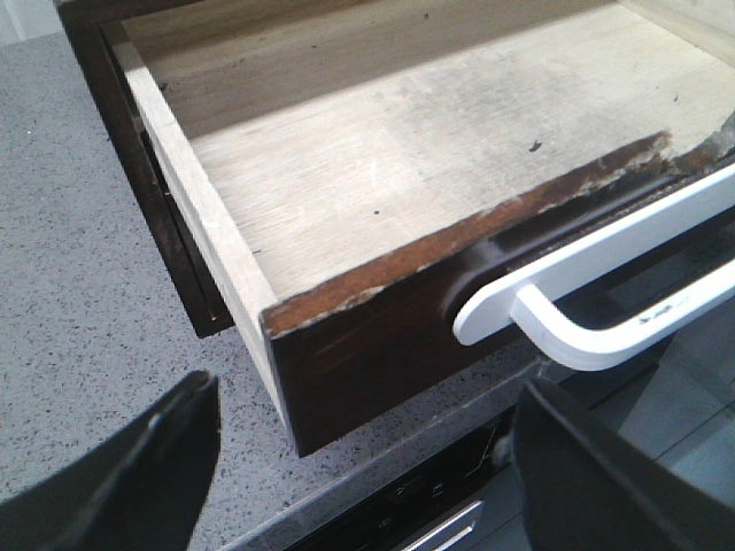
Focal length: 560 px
Query: Need depth of the drawer at [379, 346] from the camera. (in inches)
Result: 6.4
Query: what depth is the white handle at [604, 343] at
(in inches)
Result: 6.4
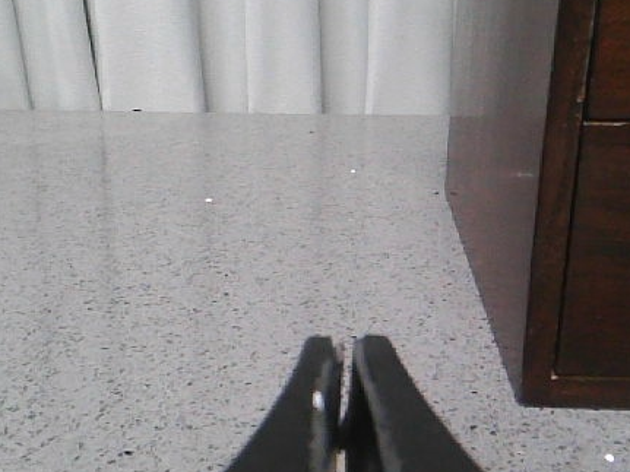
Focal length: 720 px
Query: Need depth of the spot at pixel [111, 409] from the camera. (in inches)
Result: 11.6
Query: what depth is the speckled countertop at [97, 271] at
(in inches)
Result: 16.1
